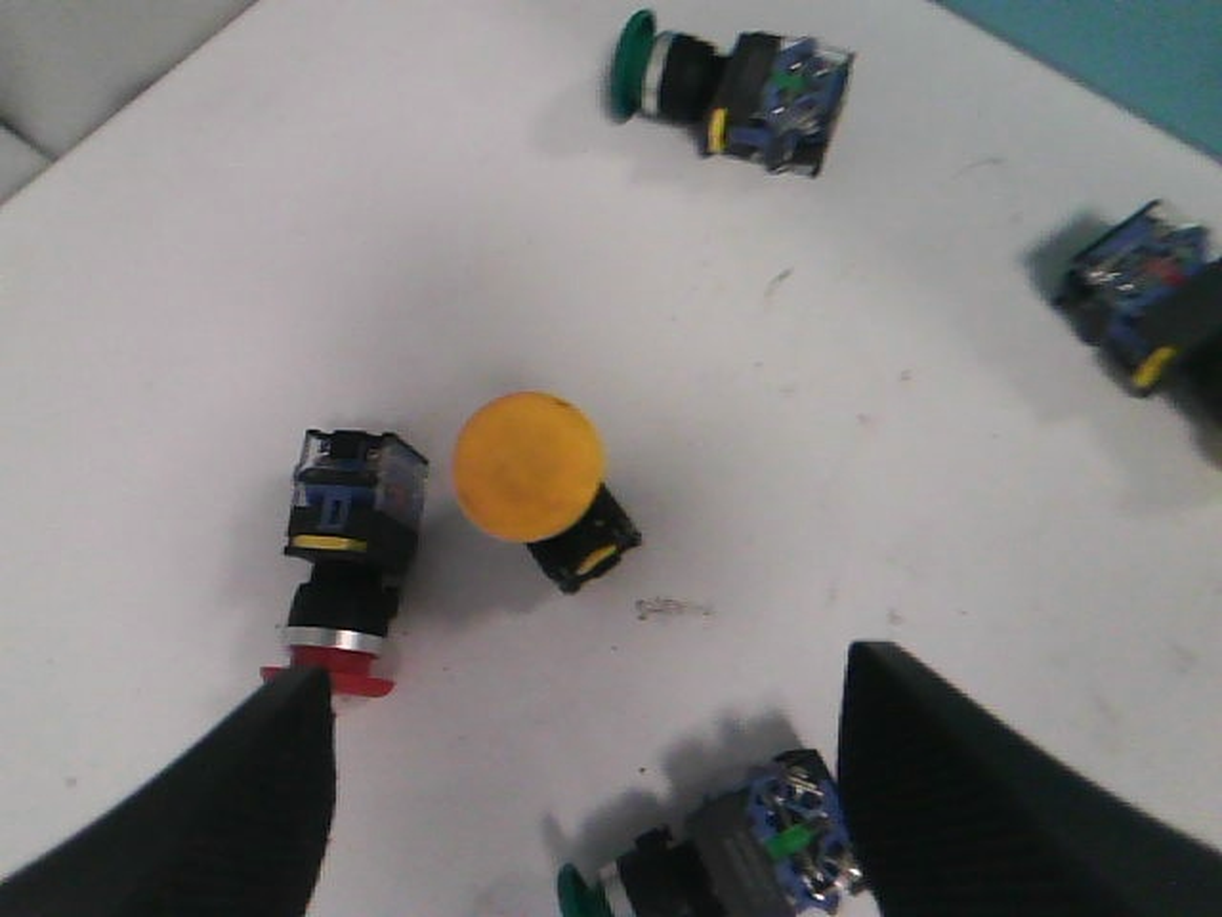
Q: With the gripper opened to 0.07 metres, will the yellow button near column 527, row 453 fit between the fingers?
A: Yes
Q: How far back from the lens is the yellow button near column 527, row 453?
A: 9.2 inches
